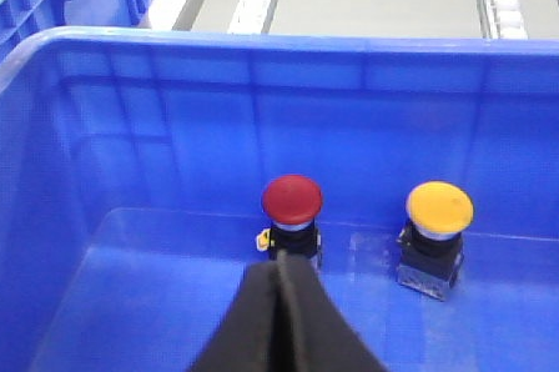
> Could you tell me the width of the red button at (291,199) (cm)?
around 3.6 centimeters
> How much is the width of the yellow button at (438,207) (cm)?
around 3.7 centimeters
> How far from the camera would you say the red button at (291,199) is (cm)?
around 37.1 centimeters
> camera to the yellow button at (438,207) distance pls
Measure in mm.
around 358 millimeters
